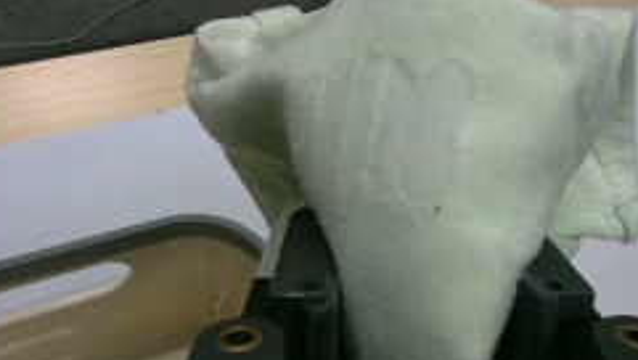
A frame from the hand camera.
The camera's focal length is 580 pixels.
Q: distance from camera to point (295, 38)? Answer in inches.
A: 4.0 inches
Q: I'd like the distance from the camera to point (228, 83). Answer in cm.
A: 11.4 centimeters
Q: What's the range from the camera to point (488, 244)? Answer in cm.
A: 7.9 centimeters
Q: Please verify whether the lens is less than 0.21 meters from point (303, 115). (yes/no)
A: Yes
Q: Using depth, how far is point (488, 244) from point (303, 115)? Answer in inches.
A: 1.4 inches
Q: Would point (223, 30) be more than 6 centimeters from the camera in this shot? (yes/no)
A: Yes
